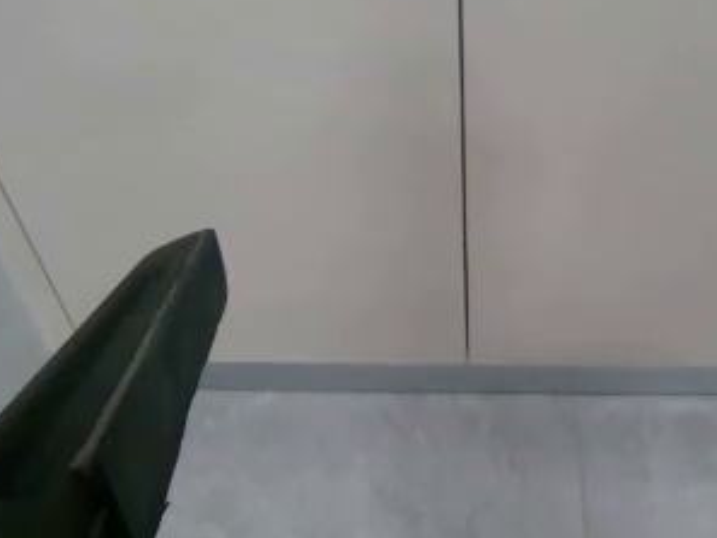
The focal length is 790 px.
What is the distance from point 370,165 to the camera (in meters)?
0.69

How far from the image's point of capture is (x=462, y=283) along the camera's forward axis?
0.77 metres

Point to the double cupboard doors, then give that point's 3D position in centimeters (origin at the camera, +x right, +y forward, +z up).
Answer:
(467,88), at (8.9, 62.5, 14.4)

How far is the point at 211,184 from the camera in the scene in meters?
0.72

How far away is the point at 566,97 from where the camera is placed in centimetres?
61.7

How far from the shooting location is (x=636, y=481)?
0.84 meters

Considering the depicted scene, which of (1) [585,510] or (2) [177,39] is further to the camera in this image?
(1) [585,510]

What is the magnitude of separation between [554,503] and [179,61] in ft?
1.92

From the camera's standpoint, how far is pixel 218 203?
2.413 feet

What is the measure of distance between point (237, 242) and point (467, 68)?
0.28 metres

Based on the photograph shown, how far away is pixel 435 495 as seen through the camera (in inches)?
34.31

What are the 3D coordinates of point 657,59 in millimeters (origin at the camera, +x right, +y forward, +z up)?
(231, 583, 162)

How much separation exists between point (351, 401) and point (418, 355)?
162mm

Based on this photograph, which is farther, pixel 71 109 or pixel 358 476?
pixel 358 476

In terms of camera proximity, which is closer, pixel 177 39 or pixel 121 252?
pixel 177 39

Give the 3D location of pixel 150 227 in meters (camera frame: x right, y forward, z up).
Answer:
(-0.188, 0.764, 0.037)

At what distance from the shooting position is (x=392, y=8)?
0.59m

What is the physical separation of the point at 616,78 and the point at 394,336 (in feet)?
1.18
